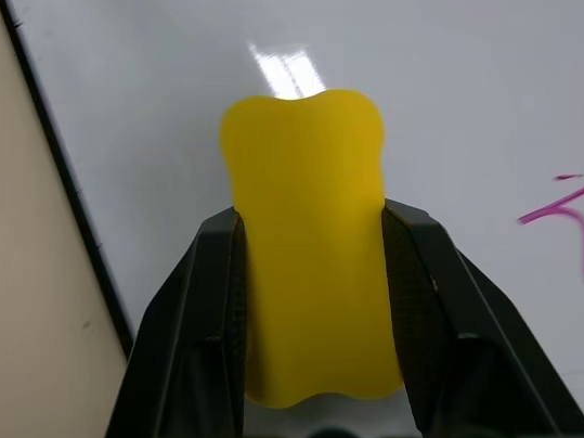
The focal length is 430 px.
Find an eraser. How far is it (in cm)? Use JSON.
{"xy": [305, 162], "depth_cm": 9.2}
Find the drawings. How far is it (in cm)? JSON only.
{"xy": [559, 209], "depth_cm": 11.3}
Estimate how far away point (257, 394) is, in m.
0.08
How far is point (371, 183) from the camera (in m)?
0.09
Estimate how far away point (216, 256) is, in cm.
7.4
